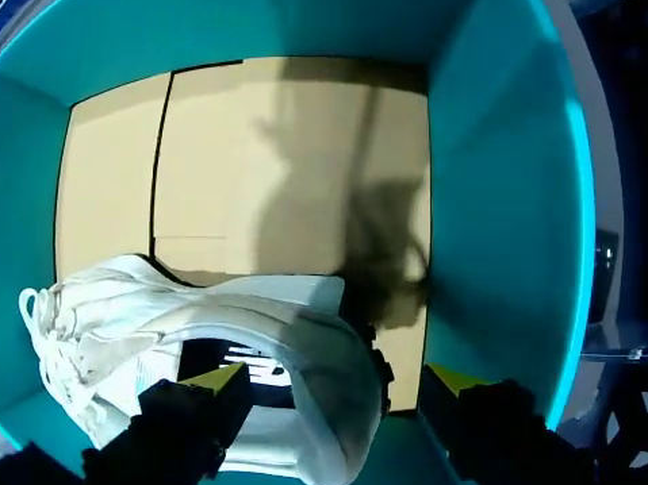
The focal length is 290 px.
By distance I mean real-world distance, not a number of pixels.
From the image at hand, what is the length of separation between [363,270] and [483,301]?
0.091m

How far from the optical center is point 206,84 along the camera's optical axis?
19.6cm

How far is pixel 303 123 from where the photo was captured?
0.642ft

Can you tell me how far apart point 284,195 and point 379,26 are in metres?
0.136

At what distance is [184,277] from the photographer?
19.8cm

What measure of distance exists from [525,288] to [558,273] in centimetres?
2.0

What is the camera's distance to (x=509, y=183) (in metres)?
0.102

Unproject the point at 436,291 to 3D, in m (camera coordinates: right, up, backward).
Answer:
(0.076, -0.032, -0.182)

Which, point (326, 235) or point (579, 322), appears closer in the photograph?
point (579, 322)

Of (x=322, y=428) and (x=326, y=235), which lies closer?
(x=322, y=428)

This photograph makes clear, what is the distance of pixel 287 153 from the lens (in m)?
0.196

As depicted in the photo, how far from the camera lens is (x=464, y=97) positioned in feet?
0.446

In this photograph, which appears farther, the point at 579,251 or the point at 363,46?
the point at 363,46

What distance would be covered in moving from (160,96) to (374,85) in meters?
0.179

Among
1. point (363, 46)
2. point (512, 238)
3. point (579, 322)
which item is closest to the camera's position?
point (579, 322)

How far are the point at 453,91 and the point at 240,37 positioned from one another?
15.2 cm

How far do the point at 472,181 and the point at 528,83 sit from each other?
2.53 inches

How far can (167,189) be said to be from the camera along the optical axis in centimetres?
19.7

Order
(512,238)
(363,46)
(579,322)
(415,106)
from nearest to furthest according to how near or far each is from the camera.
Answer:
(579,322) → (512,238) → (363,46) → (415,106)

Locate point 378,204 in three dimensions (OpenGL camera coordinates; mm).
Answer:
(37, 27, -196)

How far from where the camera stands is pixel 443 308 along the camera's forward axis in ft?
0.556

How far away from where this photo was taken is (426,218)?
0.645 ft

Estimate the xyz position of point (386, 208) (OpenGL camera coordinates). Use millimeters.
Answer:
(43, 24, -196)
